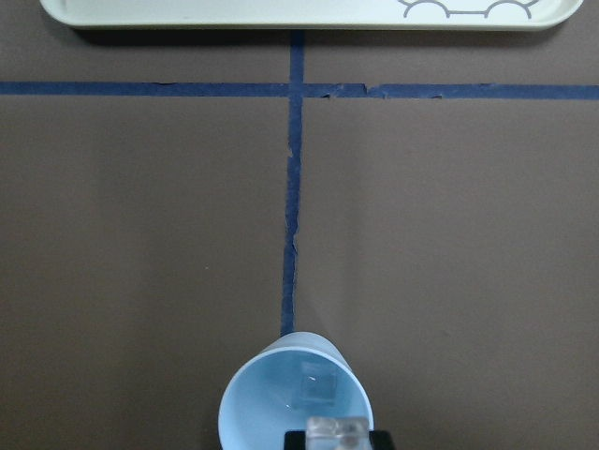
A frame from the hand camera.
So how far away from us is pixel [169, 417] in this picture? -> About 29.4 cm
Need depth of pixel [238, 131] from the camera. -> About 29.7 cm
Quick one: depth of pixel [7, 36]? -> About 30.9 cm
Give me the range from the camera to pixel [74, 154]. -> About 30.3 cm
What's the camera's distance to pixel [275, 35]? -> About 29.8 cm
